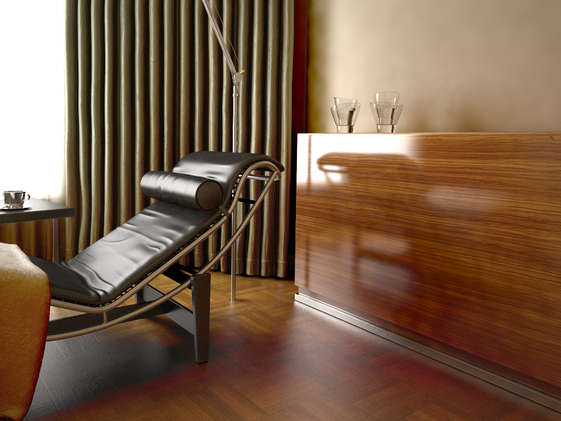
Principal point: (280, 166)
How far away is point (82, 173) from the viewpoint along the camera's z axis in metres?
3.16

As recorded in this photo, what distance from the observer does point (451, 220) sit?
183 centimetres

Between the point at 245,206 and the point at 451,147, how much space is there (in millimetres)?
1521

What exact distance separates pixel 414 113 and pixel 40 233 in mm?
2505

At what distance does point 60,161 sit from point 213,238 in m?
1.17

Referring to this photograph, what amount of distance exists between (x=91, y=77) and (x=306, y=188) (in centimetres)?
164

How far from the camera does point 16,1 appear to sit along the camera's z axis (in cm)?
305

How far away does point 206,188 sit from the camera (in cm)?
187

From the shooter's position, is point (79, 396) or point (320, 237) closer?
point (79, 396)

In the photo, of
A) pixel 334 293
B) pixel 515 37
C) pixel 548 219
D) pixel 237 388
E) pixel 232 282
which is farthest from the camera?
pixel 232 282

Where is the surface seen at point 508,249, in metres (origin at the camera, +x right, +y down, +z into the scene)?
(0.78, 0.28, 1.66)

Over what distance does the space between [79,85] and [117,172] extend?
61cm

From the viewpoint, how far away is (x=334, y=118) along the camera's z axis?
2.48m

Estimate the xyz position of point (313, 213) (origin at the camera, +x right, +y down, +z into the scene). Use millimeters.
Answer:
(166, 237, 2463)

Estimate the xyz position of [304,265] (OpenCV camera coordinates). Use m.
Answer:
(0.13, 0.51, 2.52)

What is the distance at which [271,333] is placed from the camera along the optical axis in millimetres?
2149

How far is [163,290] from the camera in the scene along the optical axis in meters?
2.74

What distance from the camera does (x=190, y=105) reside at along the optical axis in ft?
10.3

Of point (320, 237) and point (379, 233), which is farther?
point (320, 237)

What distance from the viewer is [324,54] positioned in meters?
3.02

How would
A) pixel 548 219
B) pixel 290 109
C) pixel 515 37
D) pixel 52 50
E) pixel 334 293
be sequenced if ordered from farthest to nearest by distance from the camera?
1. pixel 52 50
2. pixel 290 109
3. pixel 334 293
4. pixel 515 37
5. pixel 548 219

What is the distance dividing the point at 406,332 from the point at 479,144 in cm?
86

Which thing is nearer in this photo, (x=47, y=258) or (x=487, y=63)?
(x=487, y=63)
